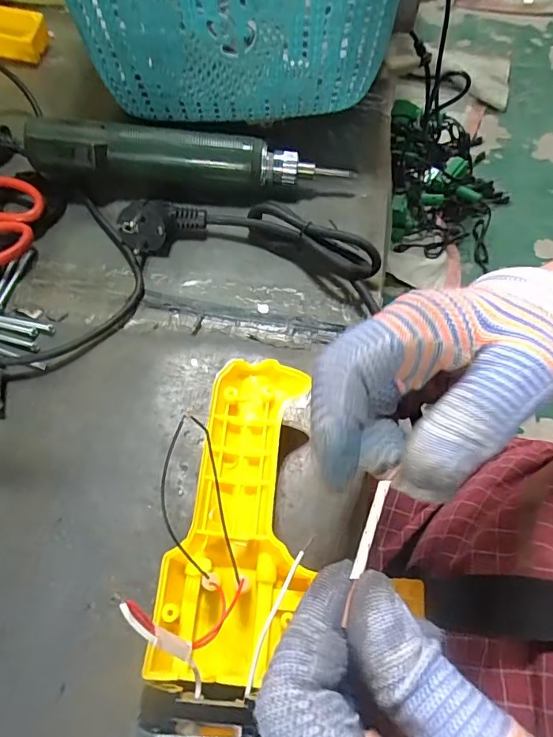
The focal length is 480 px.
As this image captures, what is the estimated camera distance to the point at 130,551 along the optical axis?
24.5 centimetres

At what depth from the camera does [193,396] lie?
29.4 cm

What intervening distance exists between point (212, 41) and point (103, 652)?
406 mm

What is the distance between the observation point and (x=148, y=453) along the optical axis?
26.8 centimetres

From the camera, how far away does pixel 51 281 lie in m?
0.339

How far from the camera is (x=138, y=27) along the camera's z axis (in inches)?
14.02

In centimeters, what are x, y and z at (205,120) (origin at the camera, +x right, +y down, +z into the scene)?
(-6.4, -22.3, 43.1)

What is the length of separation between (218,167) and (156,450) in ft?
0.752

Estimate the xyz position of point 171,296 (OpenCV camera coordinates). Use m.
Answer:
(-0.074, -0.050, 0.335)

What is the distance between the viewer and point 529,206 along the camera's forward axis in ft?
5.112

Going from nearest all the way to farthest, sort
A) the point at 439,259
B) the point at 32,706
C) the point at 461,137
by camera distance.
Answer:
the point at 32,706, the point at 439,259, the point at 461,137

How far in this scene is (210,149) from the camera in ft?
1.203

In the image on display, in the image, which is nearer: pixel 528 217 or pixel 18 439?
pixel 18 439

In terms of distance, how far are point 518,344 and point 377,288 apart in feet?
0.612

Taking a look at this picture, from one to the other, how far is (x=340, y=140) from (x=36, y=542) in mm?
399

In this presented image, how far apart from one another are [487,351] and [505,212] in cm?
157.6

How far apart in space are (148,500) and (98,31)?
35.6cm

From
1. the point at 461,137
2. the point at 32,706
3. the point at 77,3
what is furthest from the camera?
the point at 461,137

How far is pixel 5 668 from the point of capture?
0.216 m

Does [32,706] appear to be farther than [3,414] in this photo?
No

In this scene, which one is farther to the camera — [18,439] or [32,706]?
[18,439]

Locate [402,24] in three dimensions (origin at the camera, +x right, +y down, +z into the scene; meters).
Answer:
(0.146, -0.399, 0.560)

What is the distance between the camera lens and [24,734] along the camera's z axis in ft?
0.667
